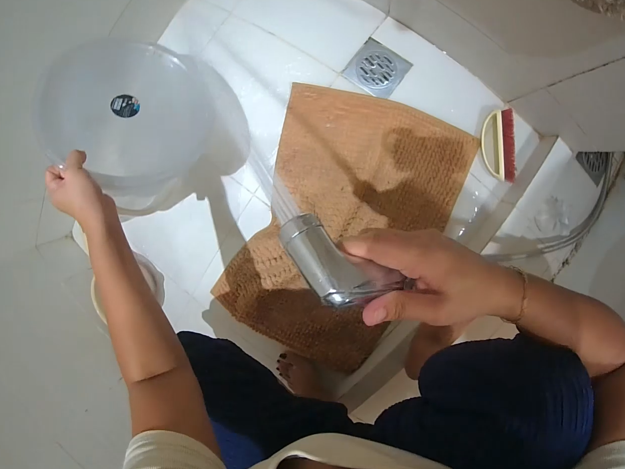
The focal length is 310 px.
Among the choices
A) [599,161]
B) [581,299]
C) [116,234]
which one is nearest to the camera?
[581,299]

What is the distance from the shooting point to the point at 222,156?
2.017 feet

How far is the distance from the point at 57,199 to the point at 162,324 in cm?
20.2

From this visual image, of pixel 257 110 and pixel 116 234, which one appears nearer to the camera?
pixel 116 234

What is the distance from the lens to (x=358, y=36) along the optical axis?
0.511 meters

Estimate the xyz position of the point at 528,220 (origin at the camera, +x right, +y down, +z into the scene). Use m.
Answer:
(0.400, -0.023, 0.469)

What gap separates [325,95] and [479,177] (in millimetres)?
337

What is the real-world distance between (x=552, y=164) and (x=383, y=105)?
0.350m

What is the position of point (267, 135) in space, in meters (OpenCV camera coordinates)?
(-0.090, -0.196, 0.585)

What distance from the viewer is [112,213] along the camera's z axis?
0.307m

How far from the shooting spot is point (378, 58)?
515mm

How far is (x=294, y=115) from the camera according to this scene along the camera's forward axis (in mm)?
563

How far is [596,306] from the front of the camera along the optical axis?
0.175m

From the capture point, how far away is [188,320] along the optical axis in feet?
2.292

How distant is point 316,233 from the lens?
0.187 m

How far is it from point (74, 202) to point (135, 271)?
110 millimetres

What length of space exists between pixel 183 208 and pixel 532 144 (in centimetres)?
76.2

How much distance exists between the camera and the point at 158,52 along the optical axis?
438 millimetres

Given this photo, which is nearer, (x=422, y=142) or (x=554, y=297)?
(x=554, y=297)

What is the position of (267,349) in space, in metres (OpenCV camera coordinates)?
(-0.103, 0.266, 0.670)

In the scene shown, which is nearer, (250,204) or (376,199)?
(376,199)

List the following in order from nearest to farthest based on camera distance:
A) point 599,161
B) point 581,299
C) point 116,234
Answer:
point 581,299 → point 116,234 → point 599,161

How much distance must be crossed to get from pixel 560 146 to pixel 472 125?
0.628 ft
